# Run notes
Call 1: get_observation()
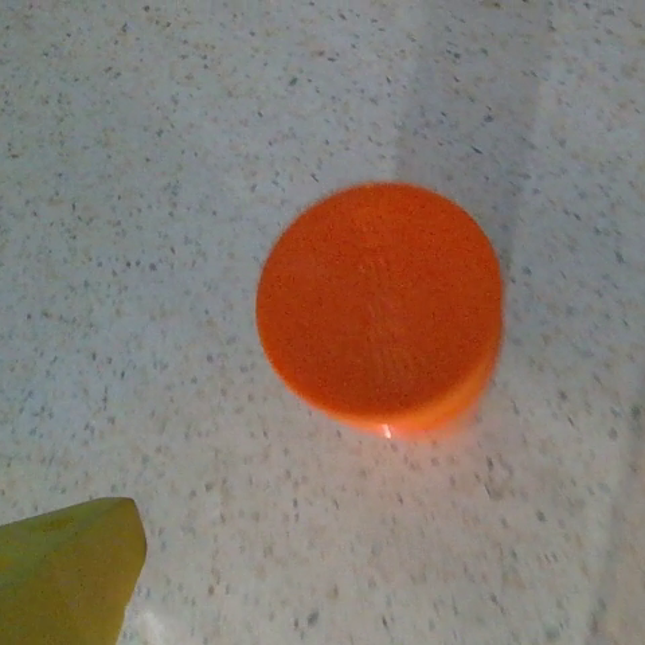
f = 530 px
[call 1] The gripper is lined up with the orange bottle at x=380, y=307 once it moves 4 millimeters to the left and 30 millimeters up.
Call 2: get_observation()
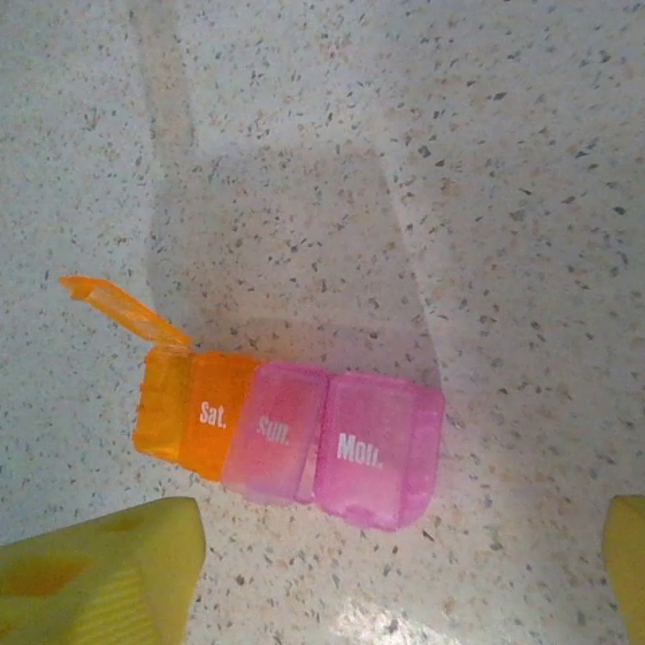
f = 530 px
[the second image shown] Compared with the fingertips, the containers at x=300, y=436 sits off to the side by 28 millimeters to the left.
